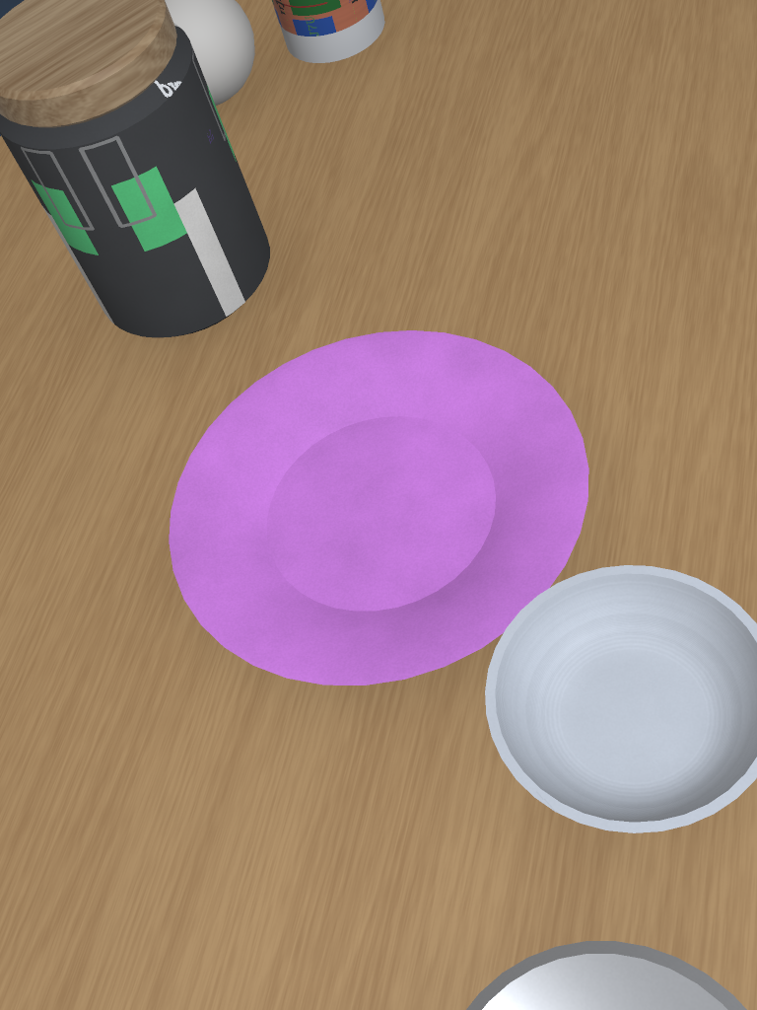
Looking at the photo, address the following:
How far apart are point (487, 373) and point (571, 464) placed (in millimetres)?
53

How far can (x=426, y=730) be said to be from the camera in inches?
14.41

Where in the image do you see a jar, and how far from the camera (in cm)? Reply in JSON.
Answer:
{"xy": [130, 161], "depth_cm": 41.5}

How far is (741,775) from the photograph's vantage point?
0.317m

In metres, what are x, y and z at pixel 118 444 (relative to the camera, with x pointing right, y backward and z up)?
(-0.102, -0.464, 0.024)

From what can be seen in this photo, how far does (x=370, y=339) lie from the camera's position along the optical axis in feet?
1.461

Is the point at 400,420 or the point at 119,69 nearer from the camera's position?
the point at 119,69

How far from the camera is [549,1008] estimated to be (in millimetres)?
280

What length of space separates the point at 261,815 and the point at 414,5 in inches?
16.44

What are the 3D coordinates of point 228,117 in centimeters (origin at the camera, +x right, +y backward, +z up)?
(-7.3, -57.1, 18.8)

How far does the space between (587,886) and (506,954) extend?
2.9 centimetres

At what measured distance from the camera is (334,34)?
0.566 m

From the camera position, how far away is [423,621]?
0.376 metres

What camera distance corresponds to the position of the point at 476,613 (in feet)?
1.217

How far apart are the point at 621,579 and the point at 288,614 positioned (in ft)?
0.358

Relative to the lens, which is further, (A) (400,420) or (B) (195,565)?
(A) (400,420)

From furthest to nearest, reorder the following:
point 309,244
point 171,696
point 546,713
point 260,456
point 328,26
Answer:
point 328,26 > point 309,244 > point 260,456 > point 171,696 > point 546,713

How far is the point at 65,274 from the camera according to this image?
531mm
